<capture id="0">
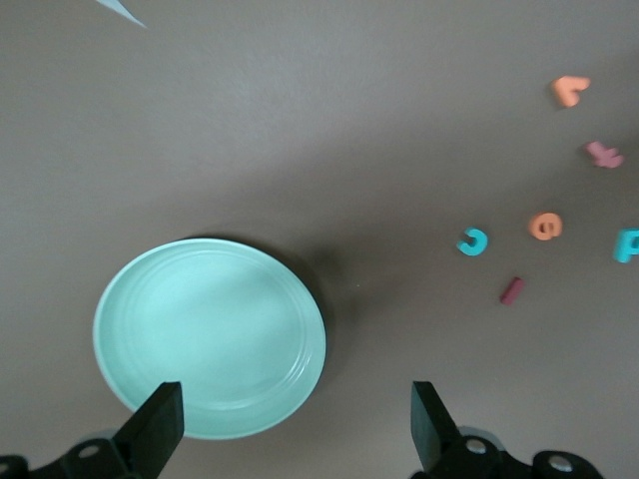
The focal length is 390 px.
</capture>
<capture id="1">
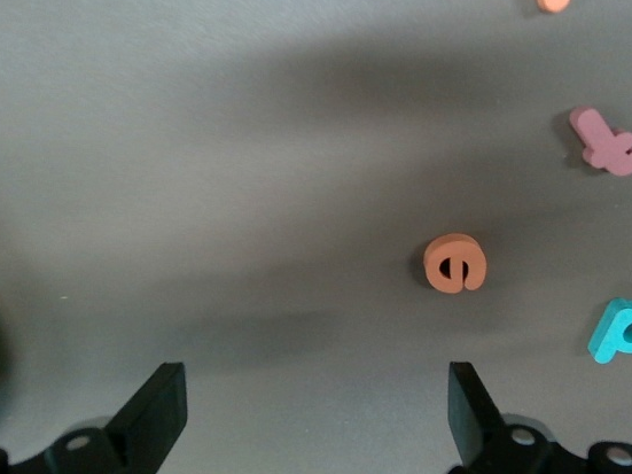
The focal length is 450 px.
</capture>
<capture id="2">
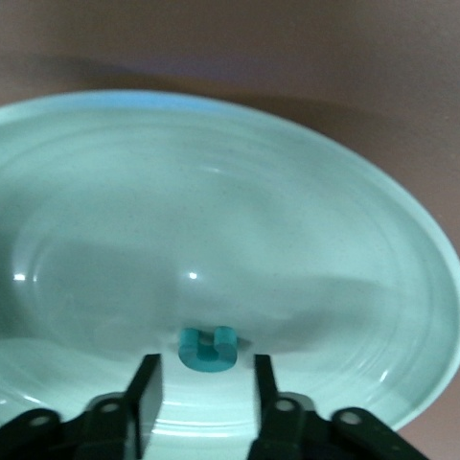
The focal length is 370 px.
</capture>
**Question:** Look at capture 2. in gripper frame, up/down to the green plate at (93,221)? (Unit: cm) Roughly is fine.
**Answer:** 7 up

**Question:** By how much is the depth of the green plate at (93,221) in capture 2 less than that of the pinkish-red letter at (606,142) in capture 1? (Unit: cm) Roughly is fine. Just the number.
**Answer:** 5

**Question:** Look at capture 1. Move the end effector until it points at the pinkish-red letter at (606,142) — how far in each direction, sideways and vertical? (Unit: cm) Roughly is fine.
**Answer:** 11 to the right, 8 up

